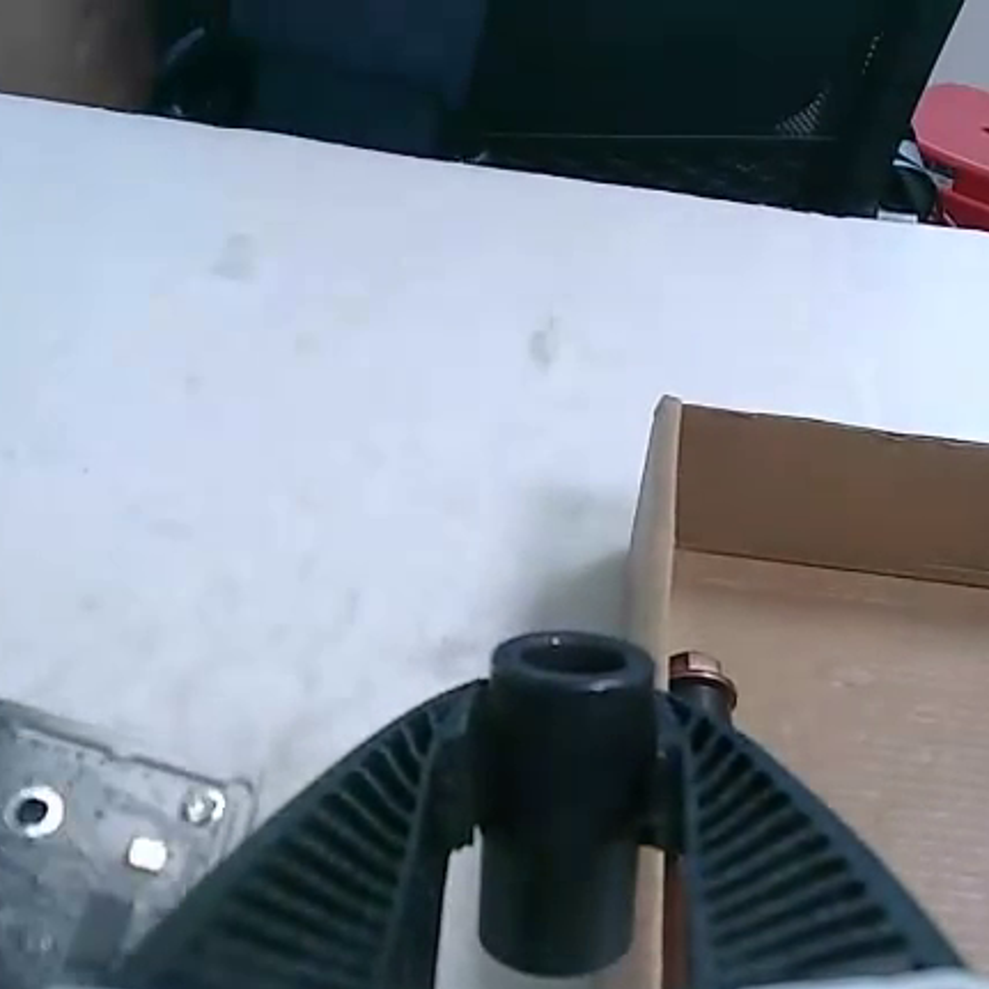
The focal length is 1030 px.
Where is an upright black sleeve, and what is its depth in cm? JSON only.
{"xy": [565, 827], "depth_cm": 11.9}
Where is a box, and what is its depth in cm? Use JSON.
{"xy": [960, 494], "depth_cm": 25.9}
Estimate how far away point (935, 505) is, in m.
0.263
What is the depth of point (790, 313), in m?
0.371
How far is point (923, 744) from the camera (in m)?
0.246
